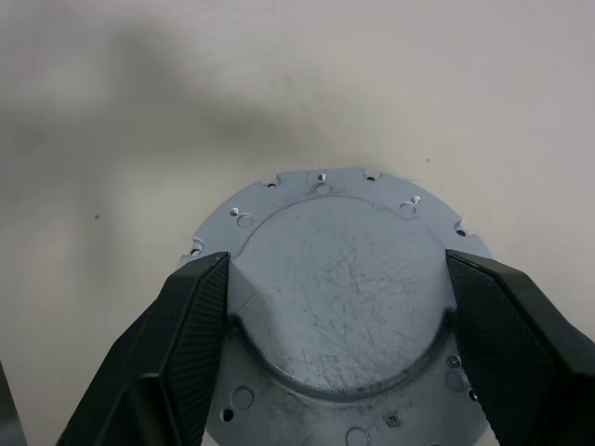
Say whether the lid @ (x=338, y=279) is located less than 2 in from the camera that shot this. No.
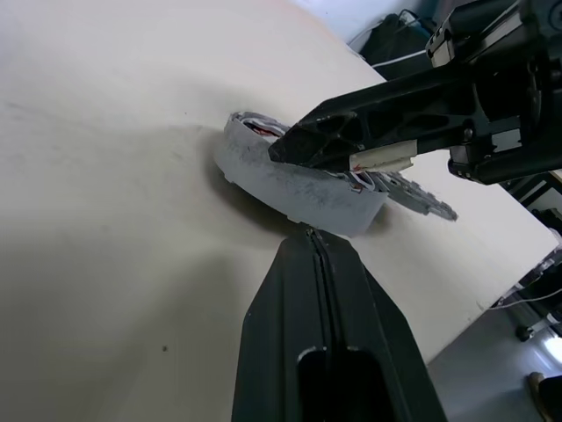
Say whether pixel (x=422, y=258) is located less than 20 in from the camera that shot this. Yes.
